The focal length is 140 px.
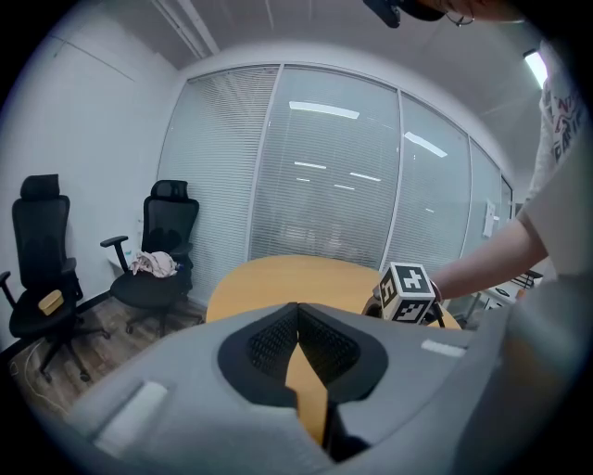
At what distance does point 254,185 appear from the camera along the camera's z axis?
99.0cm

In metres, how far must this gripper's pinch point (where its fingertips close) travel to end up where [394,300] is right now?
0.156

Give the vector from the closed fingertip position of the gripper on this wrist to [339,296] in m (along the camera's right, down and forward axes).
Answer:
(0.160, 0.186, 0.399)

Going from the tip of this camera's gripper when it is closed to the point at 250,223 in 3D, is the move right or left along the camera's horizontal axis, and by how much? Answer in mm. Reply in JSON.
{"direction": "left", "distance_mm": 359}

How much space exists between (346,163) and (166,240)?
1.558 m

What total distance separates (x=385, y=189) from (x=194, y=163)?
63.94 inches

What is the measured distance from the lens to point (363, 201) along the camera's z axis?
0.992 meters

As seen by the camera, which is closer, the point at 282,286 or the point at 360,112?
the point at 282,286

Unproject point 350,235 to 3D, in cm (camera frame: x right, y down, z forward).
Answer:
(41.7, -0.1, 103.7)

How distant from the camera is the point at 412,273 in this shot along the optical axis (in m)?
0.184

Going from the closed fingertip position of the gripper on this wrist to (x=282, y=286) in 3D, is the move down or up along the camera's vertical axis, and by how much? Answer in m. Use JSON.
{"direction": "down", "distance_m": 0.147}

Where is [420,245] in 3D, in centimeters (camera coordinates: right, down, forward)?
(111.4, 9.1, 101.9)

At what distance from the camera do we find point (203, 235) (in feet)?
3.581

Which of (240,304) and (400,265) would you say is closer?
(400,265)

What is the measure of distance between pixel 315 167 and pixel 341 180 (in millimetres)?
215

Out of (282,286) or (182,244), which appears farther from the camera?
(182,244)

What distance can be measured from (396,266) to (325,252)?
87.1cm

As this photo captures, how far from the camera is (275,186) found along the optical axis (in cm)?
100.2

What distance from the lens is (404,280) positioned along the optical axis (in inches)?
6.97

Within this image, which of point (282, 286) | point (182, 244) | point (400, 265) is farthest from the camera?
point (182, 244)

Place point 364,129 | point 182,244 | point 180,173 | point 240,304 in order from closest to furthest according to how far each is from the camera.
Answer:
point 240,304, point 182,244, point 364,129, point 180,173

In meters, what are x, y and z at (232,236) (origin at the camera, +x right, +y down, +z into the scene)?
(-0.526, 0.007, 1.081)

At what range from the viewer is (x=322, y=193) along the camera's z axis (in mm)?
997

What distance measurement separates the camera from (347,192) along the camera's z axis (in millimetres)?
986

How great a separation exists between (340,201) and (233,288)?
2.934 ft

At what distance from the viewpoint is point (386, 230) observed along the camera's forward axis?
3.337 feet

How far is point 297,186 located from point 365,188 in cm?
51.6
